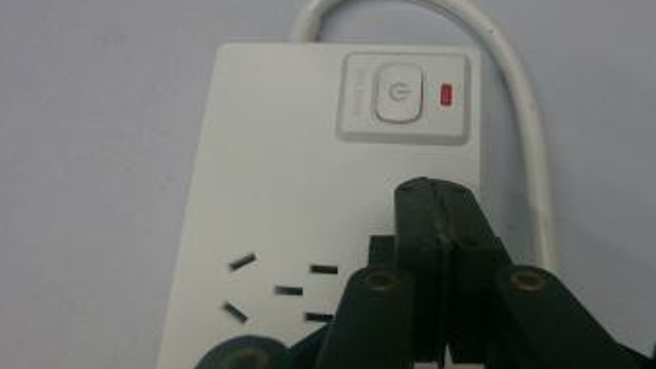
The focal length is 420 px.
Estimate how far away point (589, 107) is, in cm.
14.4
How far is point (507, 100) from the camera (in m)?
0.15
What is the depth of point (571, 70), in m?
0.15
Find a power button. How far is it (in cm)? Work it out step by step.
Pixel: (398, 96)
Opposite edges: (377, 94), (422, 94)
Apparent span = 422 - 377 = 45 px
Real span ≈ 1.3 cm
Depth = focal length × real span / apparent span = 420 × 1.3 / 45 = 12.1 cm
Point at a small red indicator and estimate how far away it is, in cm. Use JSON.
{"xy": [447, 86], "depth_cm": 12.2}
